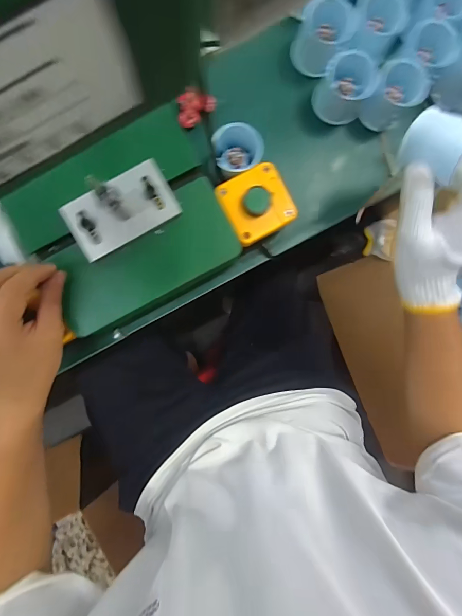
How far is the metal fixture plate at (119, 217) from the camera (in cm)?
31.6
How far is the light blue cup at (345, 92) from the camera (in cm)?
37.6
